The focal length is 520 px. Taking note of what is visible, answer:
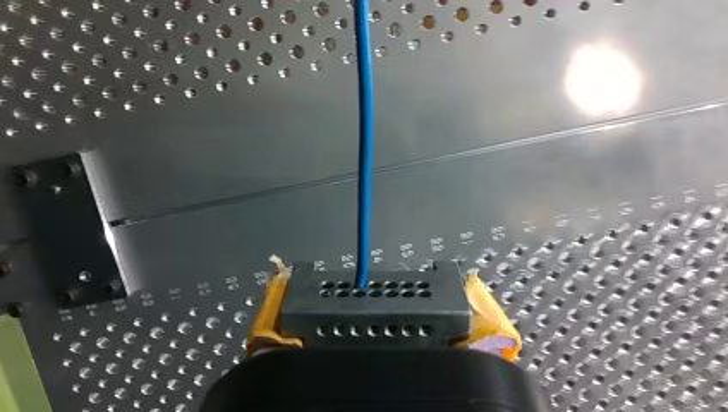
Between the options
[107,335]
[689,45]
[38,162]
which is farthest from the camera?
[107,335]

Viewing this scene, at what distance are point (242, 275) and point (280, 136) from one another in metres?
0.10

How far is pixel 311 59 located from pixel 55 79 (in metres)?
0.16

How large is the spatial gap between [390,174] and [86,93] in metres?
0.20

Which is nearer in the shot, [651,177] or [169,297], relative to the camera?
[651,177]

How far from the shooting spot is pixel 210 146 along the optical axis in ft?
1.07

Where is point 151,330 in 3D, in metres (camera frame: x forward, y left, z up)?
(0.358, 0.148, -0.076)

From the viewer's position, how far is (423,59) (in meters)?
0.31

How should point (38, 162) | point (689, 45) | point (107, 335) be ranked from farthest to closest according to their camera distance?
point (107, 335)
point (38, 162)
point (689, 45)

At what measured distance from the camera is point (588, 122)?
31.7 cm

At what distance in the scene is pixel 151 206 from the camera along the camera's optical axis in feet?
1.11

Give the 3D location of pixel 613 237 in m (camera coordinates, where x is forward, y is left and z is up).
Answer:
(0.333, -0.159, -0.011)

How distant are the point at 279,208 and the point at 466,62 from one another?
14.8 cm

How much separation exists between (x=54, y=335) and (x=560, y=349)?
0.35 meters

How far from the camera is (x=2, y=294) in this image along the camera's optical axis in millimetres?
355

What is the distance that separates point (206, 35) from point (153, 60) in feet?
0.12

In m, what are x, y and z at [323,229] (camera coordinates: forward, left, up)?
(0.338, 0.028, -0.006)

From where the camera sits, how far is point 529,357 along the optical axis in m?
0.35

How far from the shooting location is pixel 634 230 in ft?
1.08

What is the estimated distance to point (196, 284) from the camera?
0.35 m

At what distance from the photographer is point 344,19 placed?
30.7 cm

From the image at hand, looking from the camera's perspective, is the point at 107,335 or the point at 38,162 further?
the point at 107,335

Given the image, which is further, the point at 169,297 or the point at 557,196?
the point at 169,297
